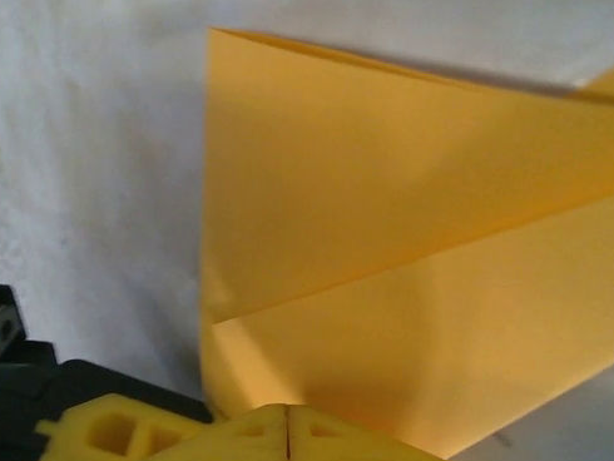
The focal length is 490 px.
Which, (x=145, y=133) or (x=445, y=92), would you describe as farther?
(x=145, y=133)

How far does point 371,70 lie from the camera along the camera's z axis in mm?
73

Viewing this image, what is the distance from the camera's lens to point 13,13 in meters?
0.183

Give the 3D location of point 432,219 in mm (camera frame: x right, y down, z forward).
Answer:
(17, -1, 69)

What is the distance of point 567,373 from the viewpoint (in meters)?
0.062

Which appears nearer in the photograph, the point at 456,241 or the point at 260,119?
the point at 456,241

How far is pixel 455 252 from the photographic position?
2.62 inches

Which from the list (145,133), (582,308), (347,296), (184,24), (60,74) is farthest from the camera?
(60,74)

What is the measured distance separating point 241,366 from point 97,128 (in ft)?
0.298

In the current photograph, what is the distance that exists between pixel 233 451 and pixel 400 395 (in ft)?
0.089

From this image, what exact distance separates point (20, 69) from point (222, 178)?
0.141 meters

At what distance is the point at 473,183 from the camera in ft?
0.210

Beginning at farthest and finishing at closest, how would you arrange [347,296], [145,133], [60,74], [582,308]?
[60,74]
[145,133]
[347,296]
[582,308]

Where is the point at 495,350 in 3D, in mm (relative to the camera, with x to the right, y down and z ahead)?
(25, 16, 66)

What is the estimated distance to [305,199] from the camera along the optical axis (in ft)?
0.279

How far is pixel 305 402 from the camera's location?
0.308ft

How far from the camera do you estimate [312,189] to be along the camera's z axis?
83mm

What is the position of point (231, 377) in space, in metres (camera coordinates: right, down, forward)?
(-0.018, 0.034, 0.113)

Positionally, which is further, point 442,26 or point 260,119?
point 260,119

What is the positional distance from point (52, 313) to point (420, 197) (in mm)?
224

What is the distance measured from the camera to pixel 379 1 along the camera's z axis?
73 millimetres

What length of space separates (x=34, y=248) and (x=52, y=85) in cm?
9.8
